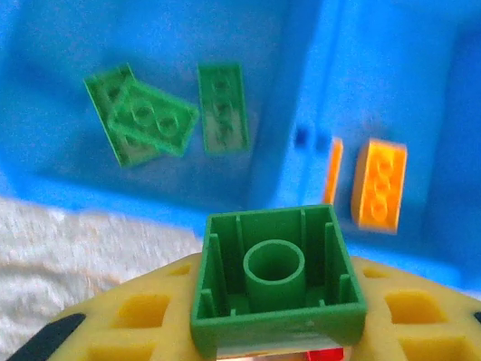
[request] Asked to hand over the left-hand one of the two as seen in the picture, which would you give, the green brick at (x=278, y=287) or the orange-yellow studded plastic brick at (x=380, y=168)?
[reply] The green brick
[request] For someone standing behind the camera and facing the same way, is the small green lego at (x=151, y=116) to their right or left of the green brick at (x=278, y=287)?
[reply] Left
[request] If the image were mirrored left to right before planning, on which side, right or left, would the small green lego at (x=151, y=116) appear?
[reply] Right
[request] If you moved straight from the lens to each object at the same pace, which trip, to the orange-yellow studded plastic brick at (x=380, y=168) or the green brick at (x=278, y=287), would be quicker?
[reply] The green brick
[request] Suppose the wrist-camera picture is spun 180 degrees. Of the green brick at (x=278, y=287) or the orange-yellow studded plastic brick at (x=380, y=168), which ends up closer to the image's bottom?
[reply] The orange-yellow studded plastic brick
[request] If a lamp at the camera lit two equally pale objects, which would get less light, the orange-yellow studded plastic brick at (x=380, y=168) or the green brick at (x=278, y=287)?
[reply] The orange-yellow studded plastic brick
